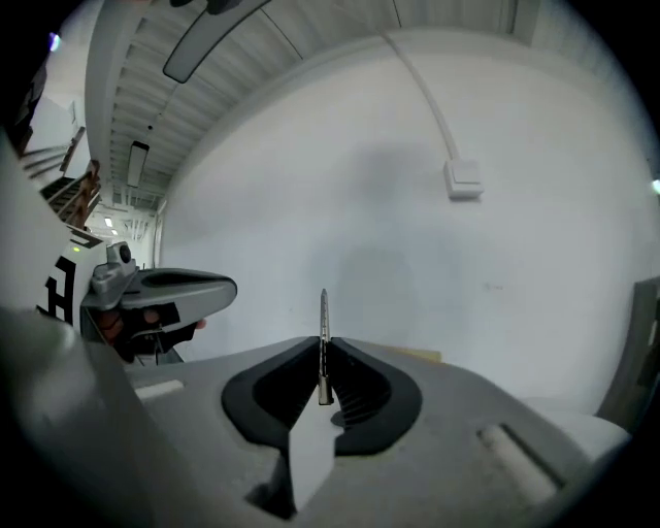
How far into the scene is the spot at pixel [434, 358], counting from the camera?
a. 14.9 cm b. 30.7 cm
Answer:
b
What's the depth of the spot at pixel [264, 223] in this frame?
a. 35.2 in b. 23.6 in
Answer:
b
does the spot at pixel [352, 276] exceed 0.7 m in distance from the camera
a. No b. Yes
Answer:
a
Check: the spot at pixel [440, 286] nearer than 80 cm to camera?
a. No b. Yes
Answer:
b
